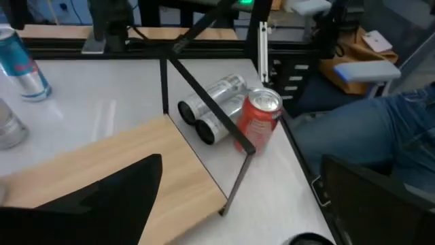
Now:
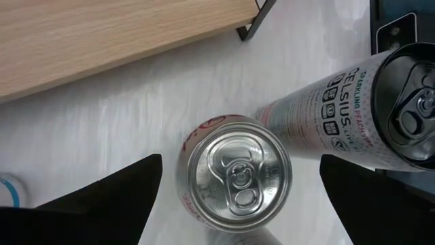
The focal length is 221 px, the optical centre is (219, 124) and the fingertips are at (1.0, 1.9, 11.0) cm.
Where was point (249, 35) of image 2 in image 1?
[225, 211]
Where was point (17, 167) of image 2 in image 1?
out of view
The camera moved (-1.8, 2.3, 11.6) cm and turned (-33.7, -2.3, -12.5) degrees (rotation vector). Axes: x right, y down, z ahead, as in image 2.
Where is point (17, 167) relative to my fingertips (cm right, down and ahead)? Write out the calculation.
Same point in image 1: out of view, so can't triangulate
Estimated depth ≈ 19.7 cm
Right of the camera ≈ -18.3 cm
Down from the camera ≈ 3.8 cm
From the fingertips = (right, down, depth) − fingertips = (-18.3, 3.8, 19.7) − (1.0, 1.9, 11.0) = (-19.3, 1.9, 8.7) cm
Between the fingers? no
